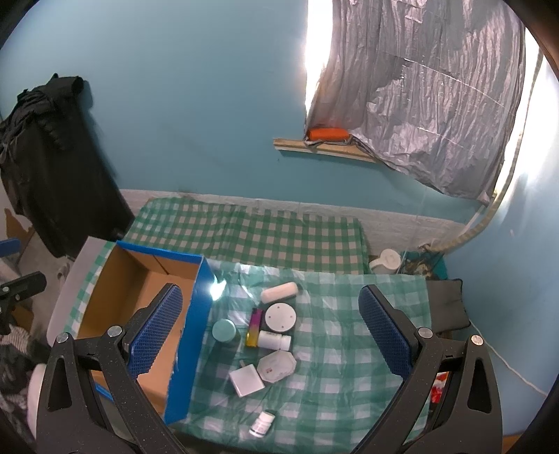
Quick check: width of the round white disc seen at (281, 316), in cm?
That'd be about 5.8 centimetres.
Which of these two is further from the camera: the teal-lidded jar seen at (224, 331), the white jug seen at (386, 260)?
I'd go with the white jug.
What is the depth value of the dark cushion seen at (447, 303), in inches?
The dark cushion seen at (447, 303) sits about 29.1 inches away.
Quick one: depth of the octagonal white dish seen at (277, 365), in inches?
Approximately 12.5 inches.
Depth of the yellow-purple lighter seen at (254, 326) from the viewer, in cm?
It's about 37.7 centimetres away.
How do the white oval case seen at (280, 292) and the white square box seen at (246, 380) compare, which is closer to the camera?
The white square box is closer.
